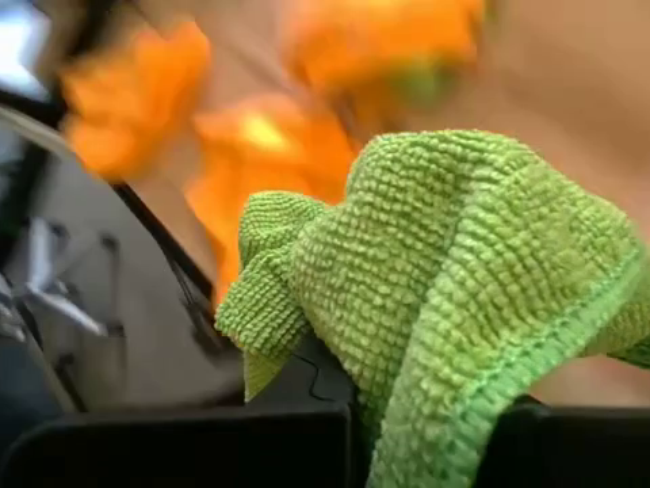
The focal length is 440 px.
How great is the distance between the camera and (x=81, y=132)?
0.589m

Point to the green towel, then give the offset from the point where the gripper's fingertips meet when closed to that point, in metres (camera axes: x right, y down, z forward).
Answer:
(461, 258), offset (0.010, -0.016, -0.036)

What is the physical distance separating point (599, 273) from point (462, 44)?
320 mm

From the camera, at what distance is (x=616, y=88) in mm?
314

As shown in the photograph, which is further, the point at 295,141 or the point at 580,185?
the point at 295,141

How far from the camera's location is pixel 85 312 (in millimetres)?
2005

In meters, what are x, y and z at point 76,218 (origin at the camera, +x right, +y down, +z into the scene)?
(-1.156, -0.117, 2.060)

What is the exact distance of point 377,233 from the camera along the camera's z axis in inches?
3.26

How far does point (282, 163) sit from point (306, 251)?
0.347m

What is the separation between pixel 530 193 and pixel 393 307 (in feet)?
0.101

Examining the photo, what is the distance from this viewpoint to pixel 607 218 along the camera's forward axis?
0.079m

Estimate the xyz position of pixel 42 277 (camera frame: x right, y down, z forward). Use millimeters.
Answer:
(-1243, 146, 1947)

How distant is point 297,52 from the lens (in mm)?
387

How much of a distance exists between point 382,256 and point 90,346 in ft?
7.324

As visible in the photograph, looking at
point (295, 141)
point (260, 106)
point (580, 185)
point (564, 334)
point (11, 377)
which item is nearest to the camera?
point (564, 334)

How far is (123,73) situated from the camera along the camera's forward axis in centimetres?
53.8

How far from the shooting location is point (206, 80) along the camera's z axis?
0.518 meters

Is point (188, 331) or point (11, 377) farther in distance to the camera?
point (11, 377)
